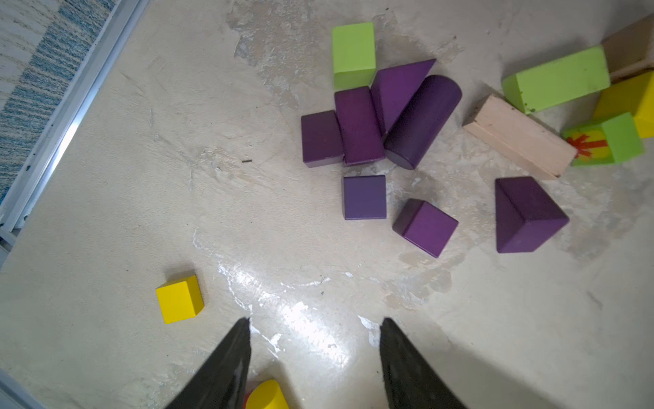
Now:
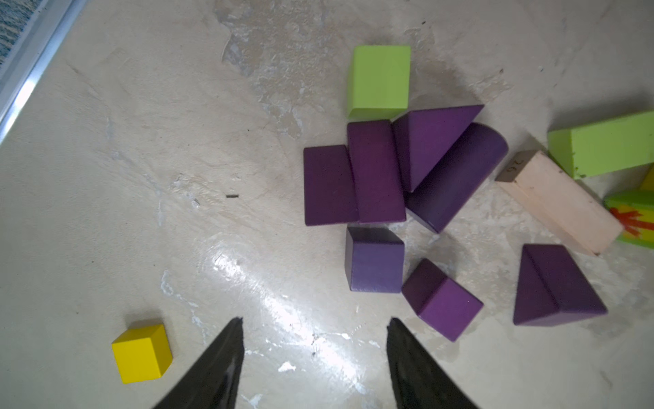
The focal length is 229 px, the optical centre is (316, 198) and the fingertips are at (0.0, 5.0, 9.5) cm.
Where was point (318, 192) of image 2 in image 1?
[312, 140]
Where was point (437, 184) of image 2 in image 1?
[407, 125]
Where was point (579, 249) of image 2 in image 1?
[542, 175]
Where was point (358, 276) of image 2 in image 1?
[349, 207]
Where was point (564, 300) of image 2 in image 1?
[529, 214]
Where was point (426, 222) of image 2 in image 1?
[403, 157]
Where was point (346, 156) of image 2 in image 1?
[335, 117]
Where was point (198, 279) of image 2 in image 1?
[222, 233]
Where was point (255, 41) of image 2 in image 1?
[258, 39]
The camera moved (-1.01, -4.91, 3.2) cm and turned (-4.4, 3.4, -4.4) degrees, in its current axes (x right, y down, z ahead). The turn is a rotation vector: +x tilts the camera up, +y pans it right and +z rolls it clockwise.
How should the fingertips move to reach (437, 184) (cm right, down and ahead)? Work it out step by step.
Same point in image 1: (407, 125)
Lens distortion: small
Without the rotation = (407, 125) rotated by (4.4, -3.4, 4.4) degrees = (400, 114)
Disparity in y = 114 - 184 = -70 px
Pixels from centre = 114 - 198 = -84 px
Depth = (focal length * move down - pixels from centre * move ahead) / disparity = (229 * (-4.91) - (-84) * 3.2) / (-70) = (-1124.39 - (-268.8)) / (-70) = -855.59 / (-70) = 12.2 cm
Right of the camera = (x - centre x) * depth / focal length = (437 - 316) * 12.2 / 229 = 6.4 cm
Down from the camera = (y - centre y) * depth / focal length = (184 - 198) * 12.2 / 229 = -0.7 cm
Offset = (right, down, depth) - fingertips = (6.4, -0.7, 12.2) - (0.0, 5.0, 9.5) = (6.4, -5.7, 2.7) cm
Between the fingers? no
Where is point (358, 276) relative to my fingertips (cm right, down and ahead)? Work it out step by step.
Same point in image 1: (349, 207)
Lens distortion: small
Without the rotation = (349, 207) rotated by (4.4, -3.4, 4.4) degrees = (335, 191)
Disparity in y = 191 - 276 = -85 px
Pixels from centre = 191 - 198 = -7 px
Depth = (focal length * move down - pixels from centre * move ahead) / disparity = (229 * (-4.91) - (-7) * 3.2) / (-85) = (-1124.39 - (-22.4)) / (-85) = -1101.99 / (-85) = 13.0 cm
Right of the camera ≈ 2.4 cm
Down from the camera ≈ 4.1 cm
Offset = (right, down, depth) - fingertips = (2.4, 4.1, 13.0) - (0.0, 5.0, 9.5) = (2.4, -0.9, 3.5) cm
Between the fingers? no
